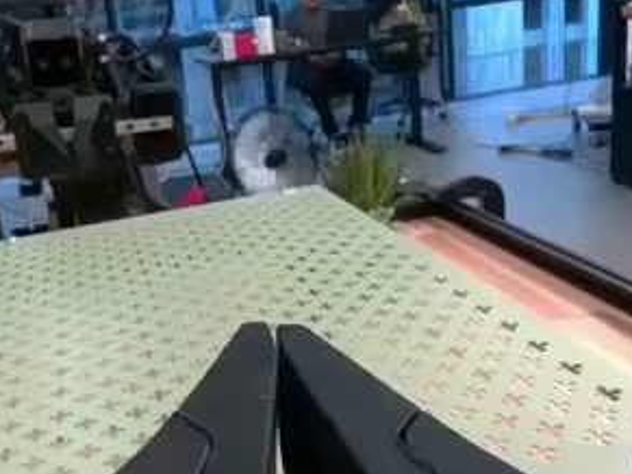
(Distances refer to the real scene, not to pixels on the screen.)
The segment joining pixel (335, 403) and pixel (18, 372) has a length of 20.1 cm.
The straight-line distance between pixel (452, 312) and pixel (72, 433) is 14.0 cm.
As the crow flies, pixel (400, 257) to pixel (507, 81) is 467.9 cm.
